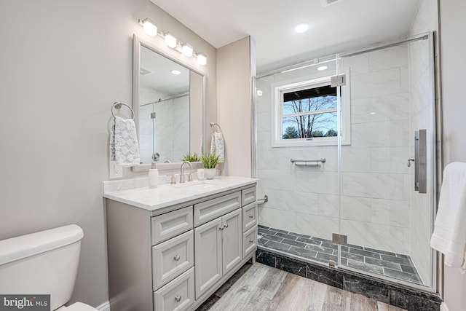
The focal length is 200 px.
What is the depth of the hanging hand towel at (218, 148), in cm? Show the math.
Opposite edges: (219, 132), (219, 162)
Real size ≈ 35.3 cm
Size in the image = 162 - 132 = 30 px
Depth = focal length · real size / size in the image = 200 · 35.3 / 30 = 235.3 cm
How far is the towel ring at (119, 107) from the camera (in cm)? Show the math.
Opposite edges: (111, 109), (134, 112)
Real size ≈ 17.1 cm
Size in the image = √((134 - 111)² + (112 - 109)²) = 23 px
Depth = focal length · real size / size in the image = 200 · 17.1 / 23 = 148.7 cm
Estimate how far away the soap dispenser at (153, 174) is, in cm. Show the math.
Opposite edges: (153, 161), (153, 188)
Real size ≈ 21.5 cm
Size in the image = 188 - 161 = 27 px
Depth = focal length · real size / size in the image = 200 · 21.5 / 27 = 159.3 cm
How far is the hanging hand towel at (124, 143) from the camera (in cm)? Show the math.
Opposite edges: (118, 116), (120, 165)
Real size ≈ 35.2 cm
Size in the image = √((120 - 118)² + (165 - 116)²) = 49 px
Depth = focal length · real size / size in the image = 200 · 35.2 / 49 = 143.7 cm
